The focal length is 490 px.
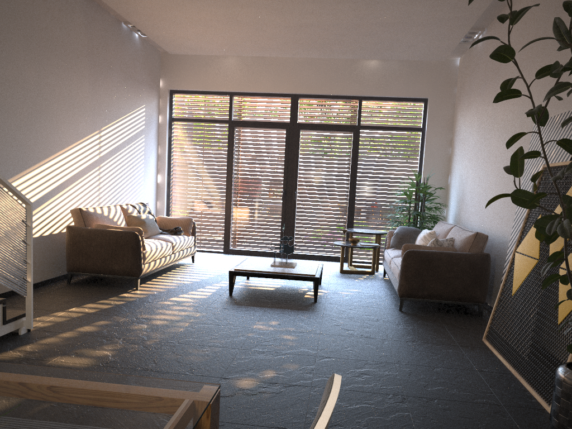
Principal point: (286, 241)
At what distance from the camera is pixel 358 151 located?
8723 millimetres

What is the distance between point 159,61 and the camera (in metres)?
8.73

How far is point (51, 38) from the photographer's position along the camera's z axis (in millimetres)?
5565

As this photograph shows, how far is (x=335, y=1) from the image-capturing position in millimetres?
5667

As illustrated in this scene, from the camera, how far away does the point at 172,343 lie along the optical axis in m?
3.93

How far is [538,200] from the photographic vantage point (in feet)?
9.69

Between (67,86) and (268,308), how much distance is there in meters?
3.61

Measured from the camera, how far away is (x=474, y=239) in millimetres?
5325

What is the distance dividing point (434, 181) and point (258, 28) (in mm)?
3855

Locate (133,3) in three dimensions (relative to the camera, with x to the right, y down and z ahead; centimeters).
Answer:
(-186, -292, 606)

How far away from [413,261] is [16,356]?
379 centimetres

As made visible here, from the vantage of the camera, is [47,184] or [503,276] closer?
[503,276]

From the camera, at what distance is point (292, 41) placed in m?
7.30

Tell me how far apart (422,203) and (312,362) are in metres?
5.03

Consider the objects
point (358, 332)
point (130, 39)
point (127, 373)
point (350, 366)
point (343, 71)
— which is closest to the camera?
point (127, 373)

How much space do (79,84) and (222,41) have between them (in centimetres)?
234

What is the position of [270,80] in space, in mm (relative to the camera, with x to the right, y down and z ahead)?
(-267, -2799, 8599)

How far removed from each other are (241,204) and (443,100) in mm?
3927

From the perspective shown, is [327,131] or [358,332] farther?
[327,131]

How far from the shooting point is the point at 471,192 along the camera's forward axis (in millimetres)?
6860

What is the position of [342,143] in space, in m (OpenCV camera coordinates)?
(0.99, -1.73, 8.74)

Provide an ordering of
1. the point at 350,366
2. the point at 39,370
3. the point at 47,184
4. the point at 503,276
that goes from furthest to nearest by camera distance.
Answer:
1. the point at 47,184
2. the point at 503,276
3. the point at 350,366
4. the point at 39,370

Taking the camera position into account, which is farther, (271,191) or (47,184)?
(271,191)
